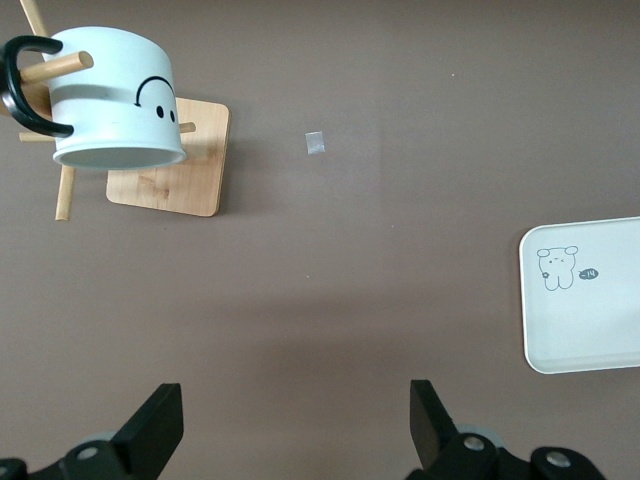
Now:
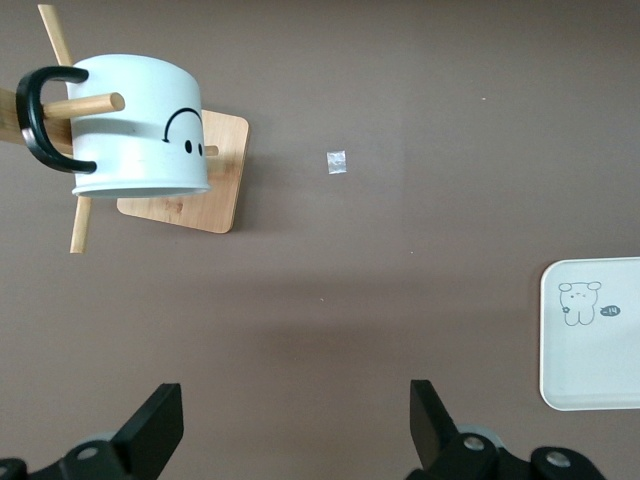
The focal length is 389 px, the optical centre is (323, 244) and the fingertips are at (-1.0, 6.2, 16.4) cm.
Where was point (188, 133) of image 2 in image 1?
[159, 100]
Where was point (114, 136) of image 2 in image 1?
[89, 101]
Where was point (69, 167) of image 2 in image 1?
[49, 129]
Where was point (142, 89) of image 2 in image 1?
[113, 57]
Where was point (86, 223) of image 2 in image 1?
[70, 192]
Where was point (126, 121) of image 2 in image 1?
[99, 86]
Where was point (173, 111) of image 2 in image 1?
[144, 78]
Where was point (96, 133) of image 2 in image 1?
[72, 99]
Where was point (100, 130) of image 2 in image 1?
[76, 95]
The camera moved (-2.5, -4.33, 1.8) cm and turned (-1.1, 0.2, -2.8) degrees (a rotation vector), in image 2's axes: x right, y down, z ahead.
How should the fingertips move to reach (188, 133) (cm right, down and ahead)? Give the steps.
Match in image 1: (159, 100)
Lens distortion: small
Without the rotation = (159, 100) rotated by (1.1, -0.2, 2.8) degrees = (164, 83)
Shift in y = 83 - 133 = -50 px
Pixels from centre = 83 - 244 = -161 px
Depth = (focal length * move down - pixels from centre * move ahead) / shift = (389 * (-4.33) - (-161) * 1.8) / (-50) = (-1684.37 - (-289.8)) / (-50) = -1394.57 / (-50) = 27.9 cm
Right of the camera = (x - centre x) * depth / focal length = (188 - 323) * 27.9 / 389 = -9.7 cm
Down from the camera = (y - centre y) * depth / focal length = (133 - 244) * 27.9 / 389 = -8.0 cm
From the fingertips = (right, down, depth) - fingertips = (-9.7, -8.0, 27.9) - (-1.0, 6.2, 16.4) = (-8.7, -14.2, 11.5) cm
Between the fingers? no
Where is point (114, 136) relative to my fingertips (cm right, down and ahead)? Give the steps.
Match in image 1: (89, 101)
Lens distortion: small
Without the rotation = (89, 101) rotated by (1.1, -0.2, 2.8) degrees = (93, 81)
Shift in y = 81 - 136 = -55 px
Pixels from centre = 81 - 244 = -163 px
Depth = (focal length * move down - pixels from centre * move ahead) / shift = (389 * (-4.33) - (-163) * 1.8) / (-55) = (-1684.37 - (-293.4)) / (-55) = -1390.97 / (-55) = 25.3 cm
Right of the camera = (x - centre x) * depth / focal length = (114 - 323) * 25.3 / 389 = -13.6 cm
Down from the camera = (y - centre y) * depth / focal length = (136 - 244) * 25.3 / 389 = -7.0 cm
From the fingertips = (right, down, depth) - fingertips = (-13.6, -7.0, 25.3) - (-1.0, 6.2, 16.4) = (-12.6, -13.2, 8.9) cm
Between the fingers? no
